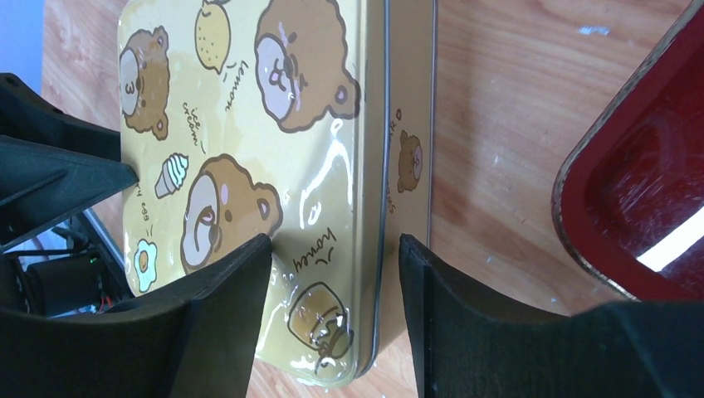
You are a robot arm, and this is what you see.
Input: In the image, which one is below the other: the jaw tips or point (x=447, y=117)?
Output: the jaw tips
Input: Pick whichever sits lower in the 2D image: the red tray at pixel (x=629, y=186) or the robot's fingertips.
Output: the robot's fingertips
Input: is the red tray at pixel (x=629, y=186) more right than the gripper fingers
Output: yep
